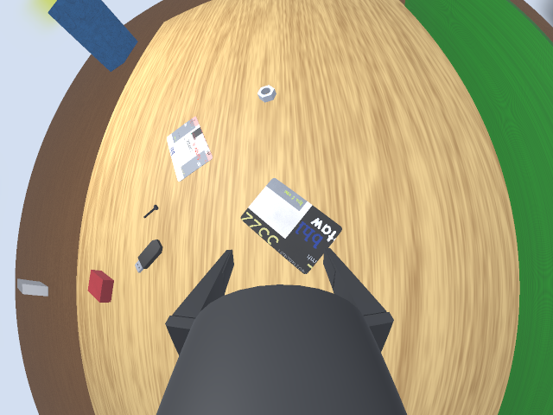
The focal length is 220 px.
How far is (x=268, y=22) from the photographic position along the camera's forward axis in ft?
1.05

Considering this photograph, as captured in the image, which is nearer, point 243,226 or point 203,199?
point 243,226

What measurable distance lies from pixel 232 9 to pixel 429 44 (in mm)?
428

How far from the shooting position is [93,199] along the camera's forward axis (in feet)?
1.01

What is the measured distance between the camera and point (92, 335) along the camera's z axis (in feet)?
0.78

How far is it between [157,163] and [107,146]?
18.2 cm

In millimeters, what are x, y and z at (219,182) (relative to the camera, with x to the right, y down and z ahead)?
(-63, -27, 241)

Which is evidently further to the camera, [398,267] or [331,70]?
[331,70]

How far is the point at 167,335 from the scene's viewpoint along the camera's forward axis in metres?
0.21

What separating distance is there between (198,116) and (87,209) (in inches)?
10.63

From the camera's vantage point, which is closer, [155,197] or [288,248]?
[288,248]

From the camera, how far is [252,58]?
29.2 centimetres

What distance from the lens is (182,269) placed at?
0.737 ft

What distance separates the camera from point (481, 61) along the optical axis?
0.23 m

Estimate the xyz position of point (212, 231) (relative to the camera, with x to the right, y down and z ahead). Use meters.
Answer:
(-0.067, 0.025, 0.228)

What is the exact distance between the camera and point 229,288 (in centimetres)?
20.6

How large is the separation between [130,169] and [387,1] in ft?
1.89

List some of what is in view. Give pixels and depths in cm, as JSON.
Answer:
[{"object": "nut", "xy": [265, 91], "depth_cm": 25.7}, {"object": "card", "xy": [291, 225], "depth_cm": 20.7}, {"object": "plug", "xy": [149, 255], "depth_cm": 23.2}, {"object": "bolt", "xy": [155, 208], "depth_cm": 25.0}, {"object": "block", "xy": [100, 286], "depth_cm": 22.8}]
